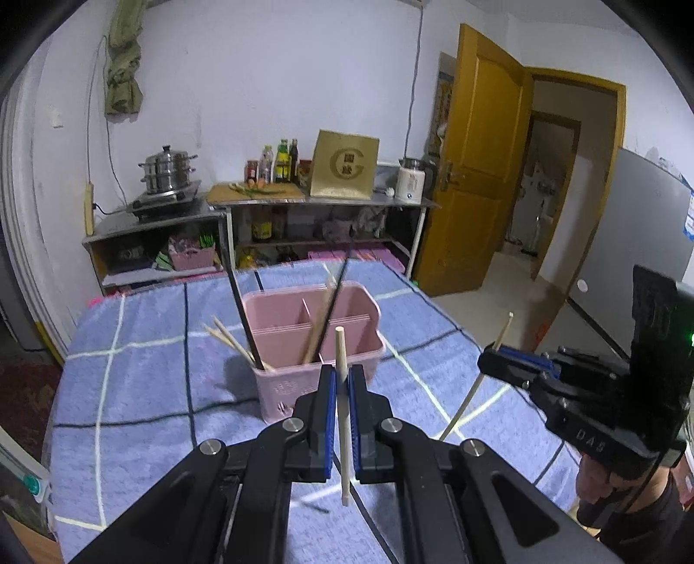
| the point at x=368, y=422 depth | 8 cm |
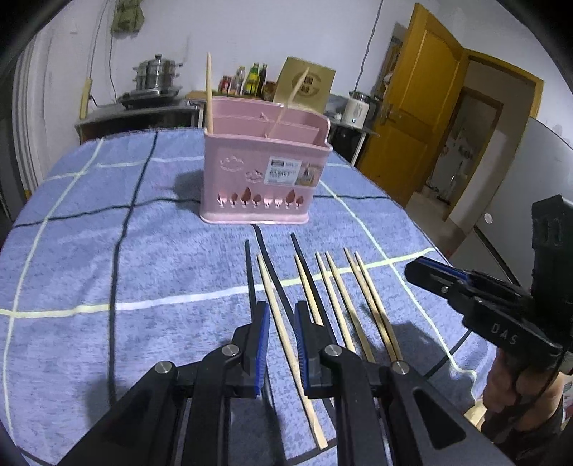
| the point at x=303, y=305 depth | 11 cm |
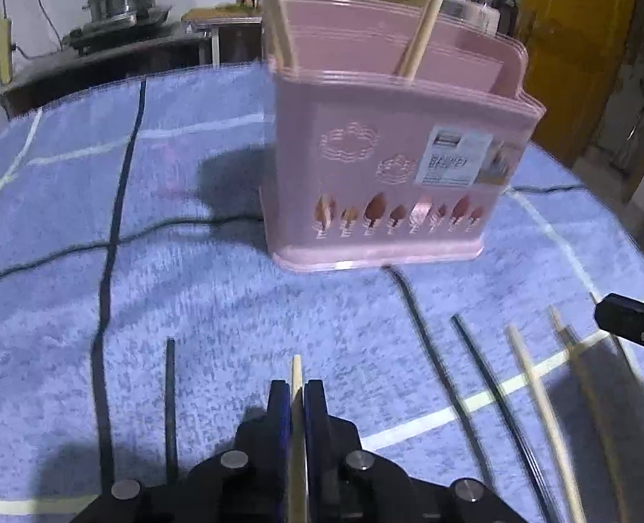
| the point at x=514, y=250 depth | 23 cm |
